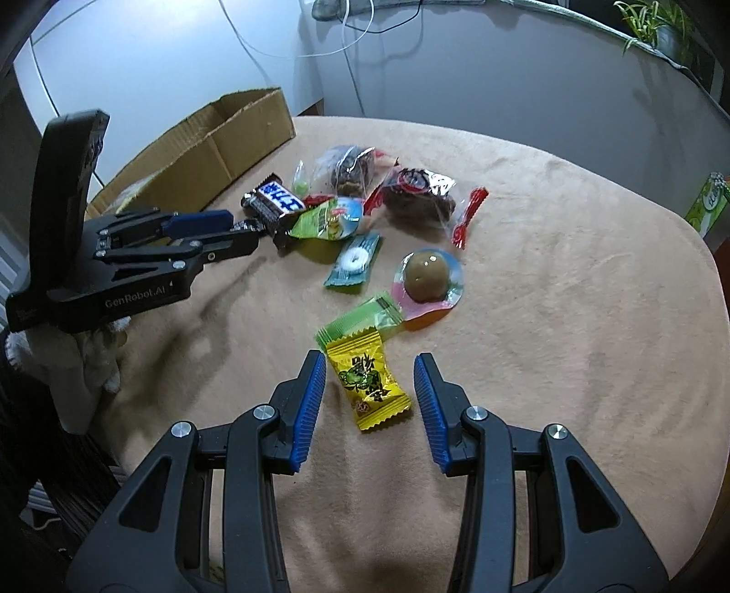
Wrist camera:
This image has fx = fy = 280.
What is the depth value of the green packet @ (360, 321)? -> 148 mm from the camera.
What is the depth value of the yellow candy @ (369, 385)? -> 124 mm from the camera.
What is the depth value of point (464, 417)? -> 74 mm from the camera.
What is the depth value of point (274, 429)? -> 72 mm from the camera.
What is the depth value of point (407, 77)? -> 536 mm from the camera.
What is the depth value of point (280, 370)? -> 144 mm from the camera.
